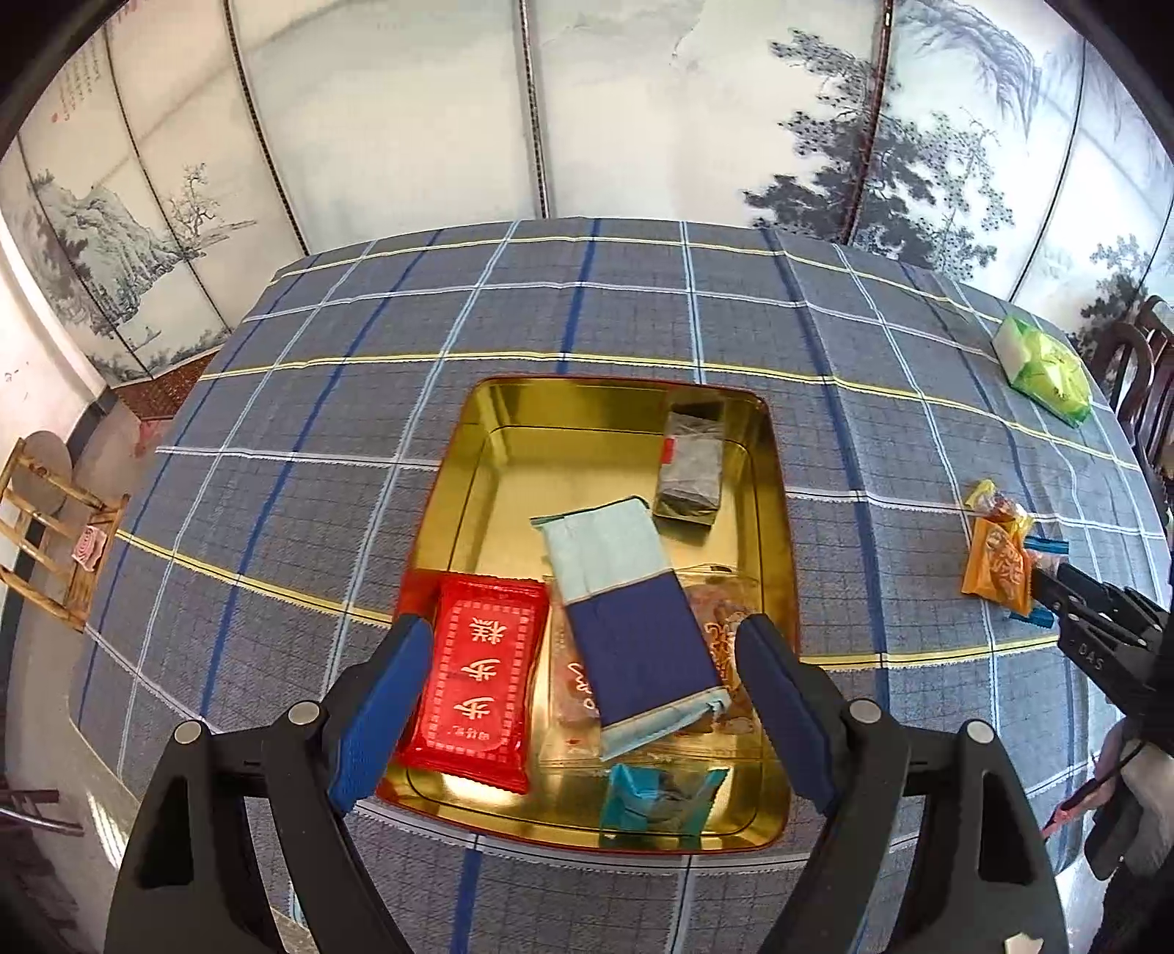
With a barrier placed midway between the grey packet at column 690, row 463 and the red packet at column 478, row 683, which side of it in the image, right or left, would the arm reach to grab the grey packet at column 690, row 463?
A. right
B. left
A
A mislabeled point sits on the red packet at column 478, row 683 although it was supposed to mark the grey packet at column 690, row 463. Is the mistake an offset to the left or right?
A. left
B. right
A
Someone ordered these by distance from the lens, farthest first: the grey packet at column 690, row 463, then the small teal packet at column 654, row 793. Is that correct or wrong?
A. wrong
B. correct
B
